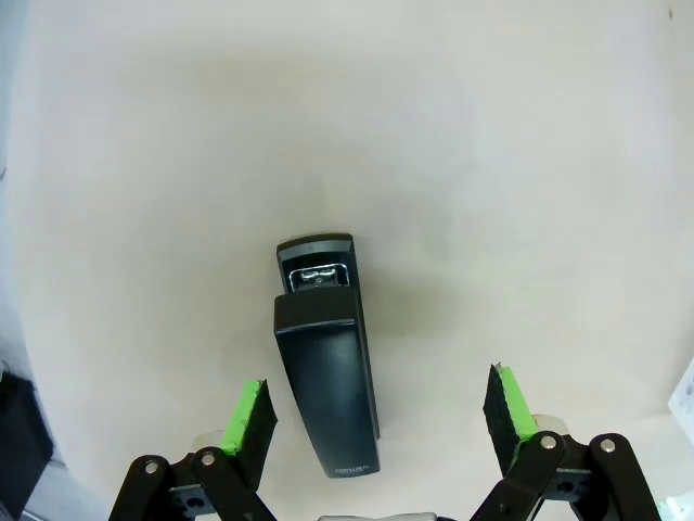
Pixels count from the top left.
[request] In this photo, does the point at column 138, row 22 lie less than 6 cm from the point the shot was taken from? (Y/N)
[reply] N
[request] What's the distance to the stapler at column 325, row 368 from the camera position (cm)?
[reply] 13.4
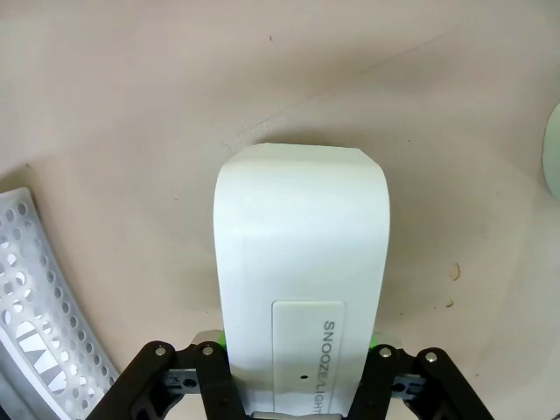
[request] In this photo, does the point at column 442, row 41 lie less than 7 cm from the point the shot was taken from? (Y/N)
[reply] N
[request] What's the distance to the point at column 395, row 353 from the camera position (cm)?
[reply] 9.8
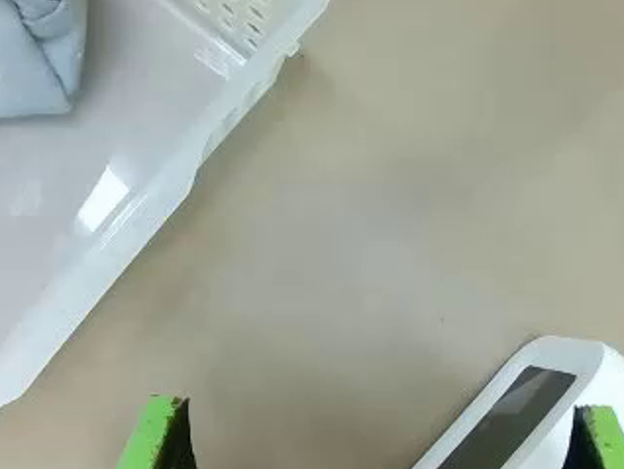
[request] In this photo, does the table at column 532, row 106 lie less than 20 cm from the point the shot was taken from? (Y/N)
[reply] N
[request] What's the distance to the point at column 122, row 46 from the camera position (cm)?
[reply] 25.8
